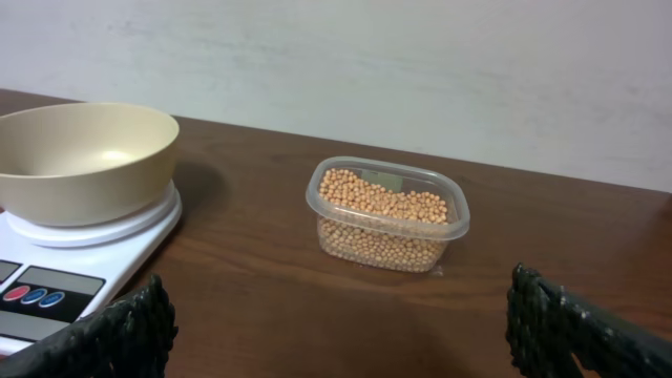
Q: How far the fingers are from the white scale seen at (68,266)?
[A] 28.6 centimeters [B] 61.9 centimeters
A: A
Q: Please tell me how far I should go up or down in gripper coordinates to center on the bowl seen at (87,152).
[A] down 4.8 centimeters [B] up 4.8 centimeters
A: A
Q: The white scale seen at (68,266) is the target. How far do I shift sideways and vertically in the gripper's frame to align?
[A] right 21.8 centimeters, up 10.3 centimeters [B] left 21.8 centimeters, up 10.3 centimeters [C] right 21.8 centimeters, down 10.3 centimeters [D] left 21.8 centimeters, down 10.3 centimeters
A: D
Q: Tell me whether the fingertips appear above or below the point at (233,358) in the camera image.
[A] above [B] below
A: A
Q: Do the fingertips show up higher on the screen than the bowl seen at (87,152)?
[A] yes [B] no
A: B
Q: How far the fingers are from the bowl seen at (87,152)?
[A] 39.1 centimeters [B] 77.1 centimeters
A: A
